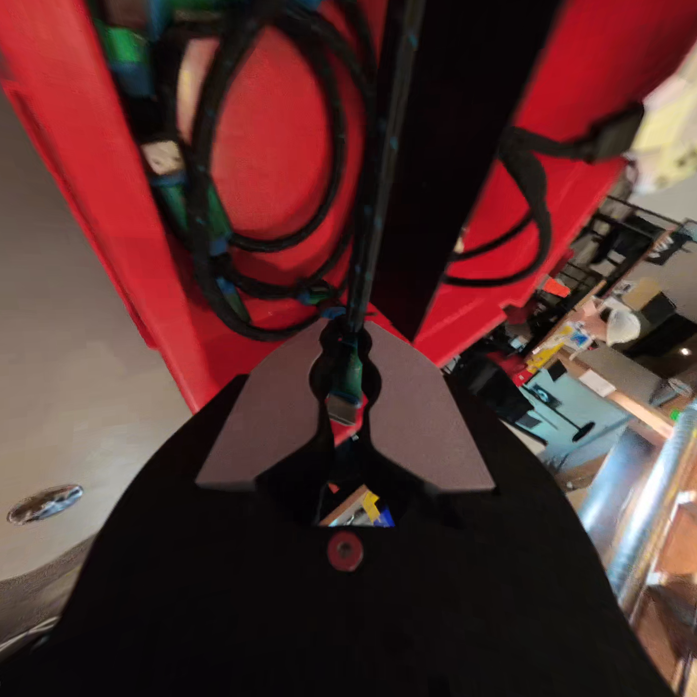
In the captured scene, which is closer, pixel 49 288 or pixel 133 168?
pixel 133 168

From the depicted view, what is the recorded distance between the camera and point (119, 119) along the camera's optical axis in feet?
0.224

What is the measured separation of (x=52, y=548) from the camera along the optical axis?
0.224 meters

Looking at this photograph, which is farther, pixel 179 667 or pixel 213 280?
pixel 213 280

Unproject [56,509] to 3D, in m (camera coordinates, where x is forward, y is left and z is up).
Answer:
(0.201, 0.201, -0.111)

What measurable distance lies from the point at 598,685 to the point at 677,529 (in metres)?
5.623

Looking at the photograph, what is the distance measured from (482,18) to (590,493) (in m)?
5.398

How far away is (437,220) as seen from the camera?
0.540 ft

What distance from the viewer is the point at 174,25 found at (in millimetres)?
78

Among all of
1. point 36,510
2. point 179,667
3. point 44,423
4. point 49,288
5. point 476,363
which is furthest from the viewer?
point 476,363

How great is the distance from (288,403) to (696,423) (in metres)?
6.225

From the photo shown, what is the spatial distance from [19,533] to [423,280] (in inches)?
12.38

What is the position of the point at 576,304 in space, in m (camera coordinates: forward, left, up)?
(2.226, -1.737, 0.336)

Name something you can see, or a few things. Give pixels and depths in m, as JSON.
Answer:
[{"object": "red bin", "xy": [94, 170], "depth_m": 0.070}, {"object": "green HDMI plug", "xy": [349, 377], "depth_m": 0.128}]

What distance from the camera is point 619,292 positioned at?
3401 millimetres

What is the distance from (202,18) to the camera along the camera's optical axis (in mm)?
81

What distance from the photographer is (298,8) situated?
0.335 feet

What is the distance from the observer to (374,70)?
14.1 cm
